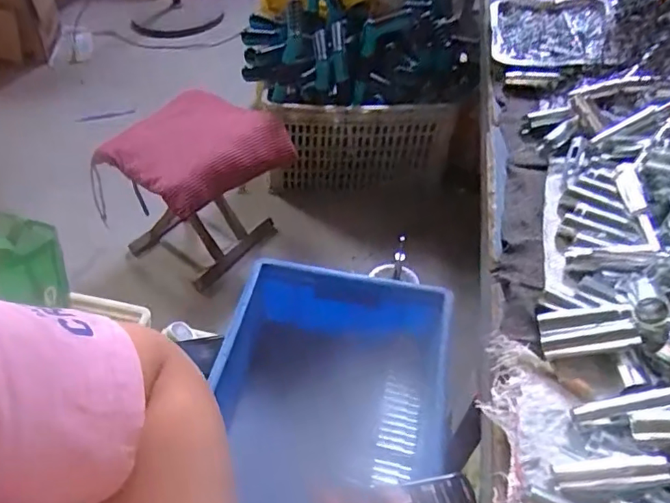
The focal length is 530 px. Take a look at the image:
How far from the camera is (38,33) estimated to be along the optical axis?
2.180 metres

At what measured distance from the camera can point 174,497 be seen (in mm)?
269

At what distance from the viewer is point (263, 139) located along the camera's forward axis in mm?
1254

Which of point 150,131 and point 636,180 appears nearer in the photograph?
point 636,180

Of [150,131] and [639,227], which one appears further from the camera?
[150,131]

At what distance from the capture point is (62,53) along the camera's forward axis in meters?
2.254

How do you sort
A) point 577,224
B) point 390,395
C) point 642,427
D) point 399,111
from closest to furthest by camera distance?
point 642,427 → point 577,224 → point 390,395 → point 399,111

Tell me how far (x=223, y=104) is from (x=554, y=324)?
1028 mm

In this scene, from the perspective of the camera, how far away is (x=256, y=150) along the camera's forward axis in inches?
48.84

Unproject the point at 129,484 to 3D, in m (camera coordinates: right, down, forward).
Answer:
(-0.114, 0.129, 0.265)

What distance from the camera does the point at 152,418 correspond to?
0.281 meters

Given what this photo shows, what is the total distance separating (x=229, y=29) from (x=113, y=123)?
75.1 cm

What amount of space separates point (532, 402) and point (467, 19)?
1.355m

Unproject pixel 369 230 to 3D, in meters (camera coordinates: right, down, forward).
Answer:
(0.089, -0.058, 1.740)

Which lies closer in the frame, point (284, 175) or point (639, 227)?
point (639, 227)

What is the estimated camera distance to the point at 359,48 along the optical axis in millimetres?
1417

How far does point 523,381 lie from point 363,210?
1.249m

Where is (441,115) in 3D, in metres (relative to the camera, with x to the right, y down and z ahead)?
(0.255, -0.341, 1.512)

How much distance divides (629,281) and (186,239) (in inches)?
43.21

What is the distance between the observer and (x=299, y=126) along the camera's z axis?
1489mm

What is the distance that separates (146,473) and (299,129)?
51.29 inches

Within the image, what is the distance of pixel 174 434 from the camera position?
0.282 m

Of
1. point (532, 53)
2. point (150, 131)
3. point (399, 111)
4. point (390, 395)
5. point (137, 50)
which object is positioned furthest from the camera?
point (137, 50)
